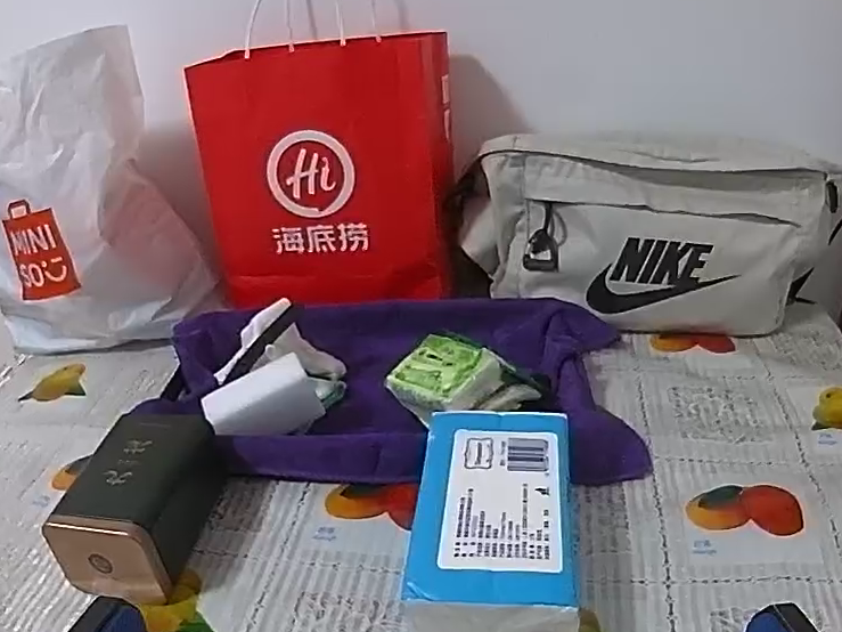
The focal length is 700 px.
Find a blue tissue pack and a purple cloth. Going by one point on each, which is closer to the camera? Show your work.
Blue tissue pack: at (491, 551), depth ≈ 36.2 cm
Purple cloth: at (372, 437), depth ≈ 48.5 cm
Depths: 36.2 < 48.5
Answer: blue tissue pack
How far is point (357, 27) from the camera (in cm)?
65.5
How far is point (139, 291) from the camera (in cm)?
64.9
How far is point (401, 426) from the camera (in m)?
0.548
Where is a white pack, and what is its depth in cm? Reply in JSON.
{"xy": [669, 236], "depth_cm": 60.4}
